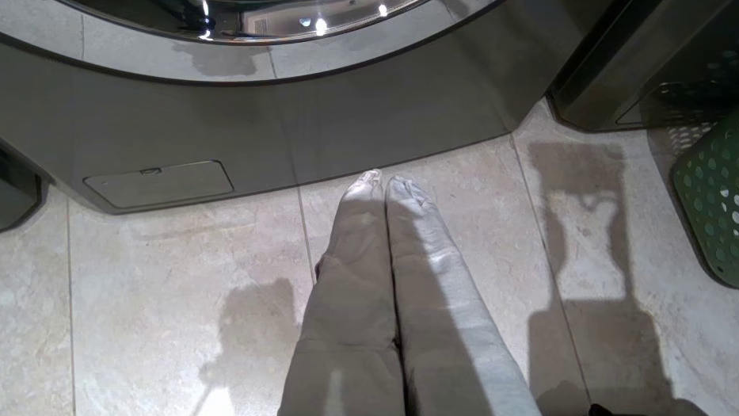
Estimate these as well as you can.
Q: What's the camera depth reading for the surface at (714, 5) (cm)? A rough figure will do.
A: 55 cm
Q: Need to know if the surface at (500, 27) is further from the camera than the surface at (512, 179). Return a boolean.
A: False
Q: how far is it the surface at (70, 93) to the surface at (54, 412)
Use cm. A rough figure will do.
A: 44 cm
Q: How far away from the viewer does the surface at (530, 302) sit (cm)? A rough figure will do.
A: 73 cm
